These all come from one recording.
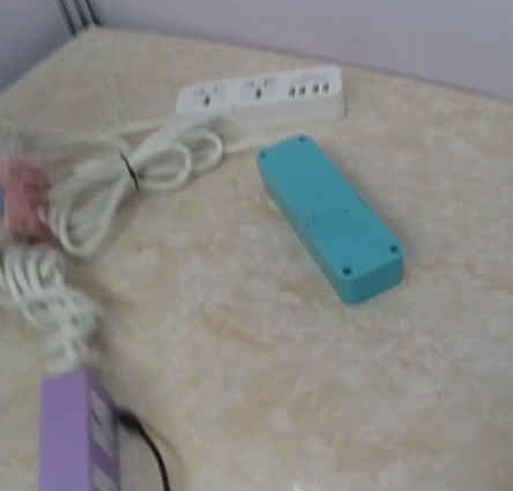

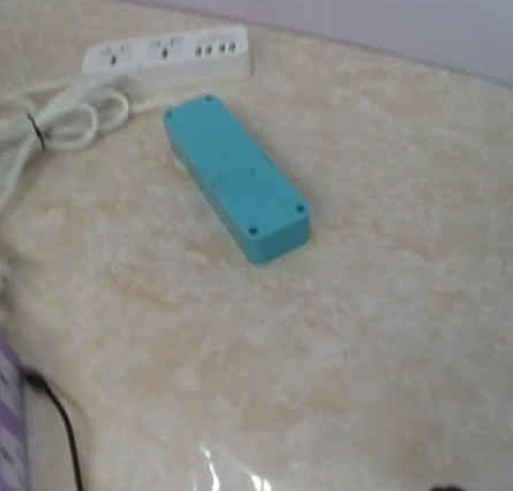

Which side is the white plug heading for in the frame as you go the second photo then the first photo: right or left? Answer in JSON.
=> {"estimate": "right"}
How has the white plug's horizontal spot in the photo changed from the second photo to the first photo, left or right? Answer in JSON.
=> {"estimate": "right"}
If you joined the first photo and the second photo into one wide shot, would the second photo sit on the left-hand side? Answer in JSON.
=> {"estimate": "no"}
